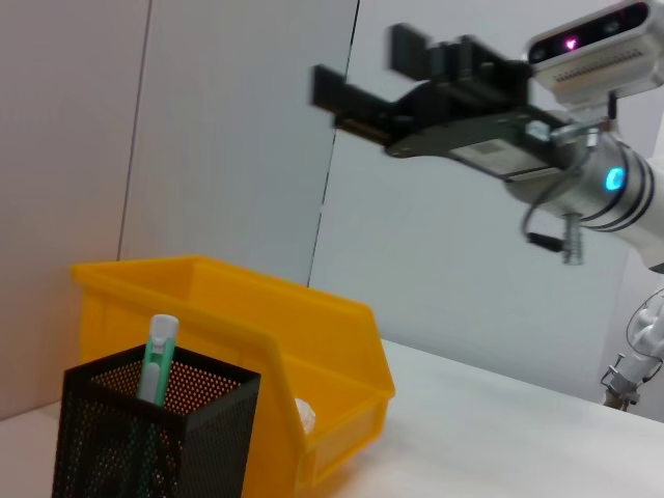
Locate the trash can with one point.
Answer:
(239, 311)

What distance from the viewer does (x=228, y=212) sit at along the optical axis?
673 mm

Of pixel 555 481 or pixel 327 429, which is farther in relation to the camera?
pixel 555 481

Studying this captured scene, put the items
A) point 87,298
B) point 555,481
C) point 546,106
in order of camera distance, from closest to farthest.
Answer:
point 87,298 → point 555,481 → point 546,106

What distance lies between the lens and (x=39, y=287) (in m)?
0.470

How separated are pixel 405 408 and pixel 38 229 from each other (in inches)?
14.68

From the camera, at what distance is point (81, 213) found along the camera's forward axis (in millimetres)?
489

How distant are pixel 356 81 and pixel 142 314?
1.746 feet

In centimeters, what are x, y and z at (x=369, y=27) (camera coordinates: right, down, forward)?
(6.0, -30.0, 84.9)

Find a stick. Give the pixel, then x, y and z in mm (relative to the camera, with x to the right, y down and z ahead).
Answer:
(158, 358), at (-92, 59, 350)

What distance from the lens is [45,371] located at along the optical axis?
0.491 m

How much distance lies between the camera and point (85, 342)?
0.469 meters

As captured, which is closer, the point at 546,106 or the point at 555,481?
the point at 555,481

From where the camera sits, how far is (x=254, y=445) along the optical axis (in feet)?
1.304

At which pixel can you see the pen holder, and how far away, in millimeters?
[156, 436], 286 millimeters

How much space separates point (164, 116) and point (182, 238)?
120mm

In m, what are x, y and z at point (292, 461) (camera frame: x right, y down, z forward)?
(-0.020, 0.126, 0.383)

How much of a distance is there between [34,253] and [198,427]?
238 millimetres

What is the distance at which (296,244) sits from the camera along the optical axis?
84.5 cm

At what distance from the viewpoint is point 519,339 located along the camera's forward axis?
0.821 metres
